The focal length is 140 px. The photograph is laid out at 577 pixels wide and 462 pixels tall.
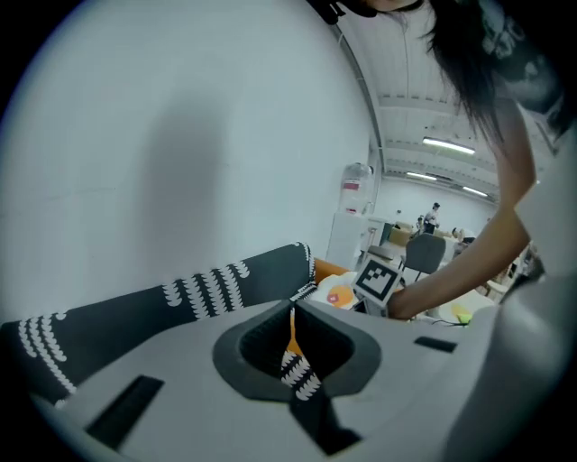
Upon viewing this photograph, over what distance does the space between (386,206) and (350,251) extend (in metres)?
5.27

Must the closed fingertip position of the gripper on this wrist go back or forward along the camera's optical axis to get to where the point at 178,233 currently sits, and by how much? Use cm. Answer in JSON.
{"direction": "forward", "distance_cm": 23.8}

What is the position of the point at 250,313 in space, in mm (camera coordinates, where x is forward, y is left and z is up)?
(79, 26, -53)

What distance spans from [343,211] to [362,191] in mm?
267

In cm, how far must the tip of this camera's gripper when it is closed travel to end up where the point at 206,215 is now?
42.7

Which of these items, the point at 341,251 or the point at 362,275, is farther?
the point at 341,251

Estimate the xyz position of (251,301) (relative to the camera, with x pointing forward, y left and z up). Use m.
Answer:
(0.521, 0.162, -0.293)

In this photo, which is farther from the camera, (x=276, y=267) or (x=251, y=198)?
(x=276, y=267)

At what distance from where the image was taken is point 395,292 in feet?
0.59

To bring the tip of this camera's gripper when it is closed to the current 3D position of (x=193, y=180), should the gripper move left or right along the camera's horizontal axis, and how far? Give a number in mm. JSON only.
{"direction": "left", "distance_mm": 300}

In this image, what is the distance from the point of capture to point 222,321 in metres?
0.07

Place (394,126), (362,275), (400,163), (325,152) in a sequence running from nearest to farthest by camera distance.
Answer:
1. (362,275)
2. (325,152)
3. (394,126)
4. (400,163)

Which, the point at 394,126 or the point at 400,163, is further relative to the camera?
the point at 400,163

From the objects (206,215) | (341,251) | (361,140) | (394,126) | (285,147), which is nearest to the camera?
(206,215)

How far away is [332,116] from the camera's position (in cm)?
87.4

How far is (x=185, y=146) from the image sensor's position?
0.978 feet

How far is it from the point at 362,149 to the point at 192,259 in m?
2.41

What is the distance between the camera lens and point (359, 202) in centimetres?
121.9

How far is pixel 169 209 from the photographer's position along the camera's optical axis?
0.31 m

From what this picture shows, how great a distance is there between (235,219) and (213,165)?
0.21 m

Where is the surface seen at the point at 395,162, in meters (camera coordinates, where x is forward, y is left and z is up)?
(3.952, -3.860, 2.524)

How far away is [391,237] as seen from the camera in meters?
3.60

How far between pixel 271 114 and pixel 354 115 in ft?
4.80

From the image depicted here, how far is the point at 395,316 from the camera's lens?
0.17 metres

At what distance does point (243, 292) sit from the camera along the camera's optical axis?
500 millimetres

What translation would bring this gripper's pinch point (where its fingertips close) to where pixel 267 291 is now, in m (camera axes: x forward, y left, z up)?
(0.485, 0.112, -0.221)

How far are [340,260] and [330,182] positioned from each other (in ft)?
2.53
